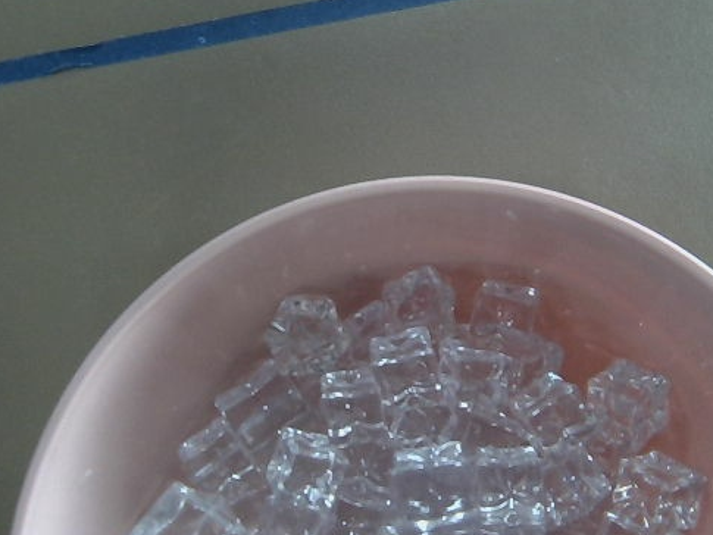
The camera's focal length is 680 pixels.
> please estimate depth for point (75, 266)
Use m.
0.277
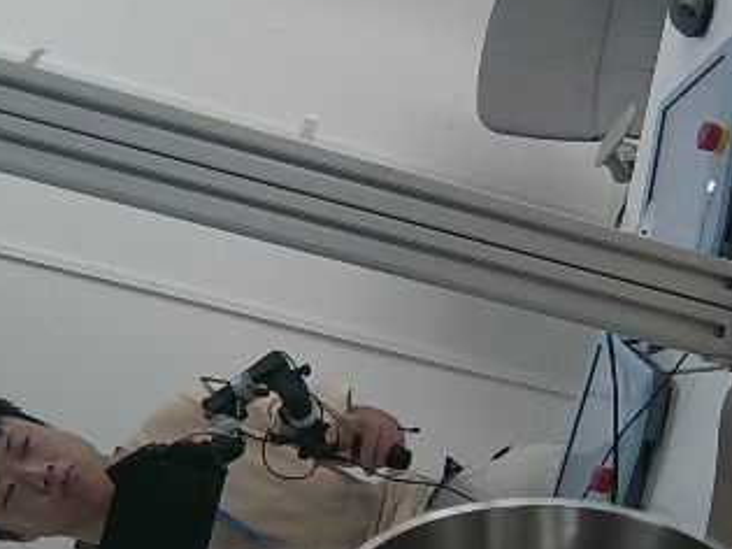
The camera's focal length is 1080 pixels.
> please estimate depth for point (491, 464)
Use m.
1.560
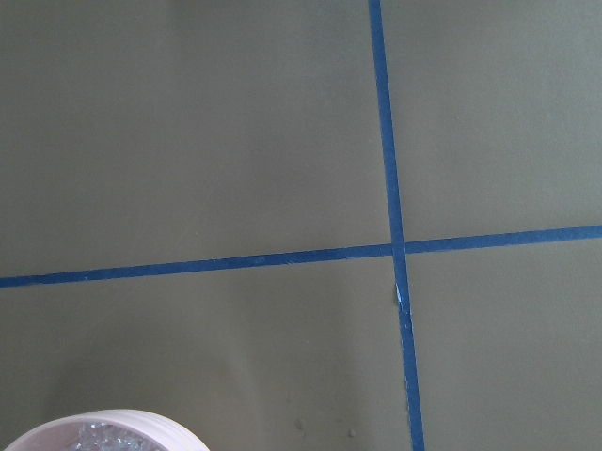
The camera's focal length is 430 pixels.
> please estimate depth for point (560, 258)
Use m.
0.348
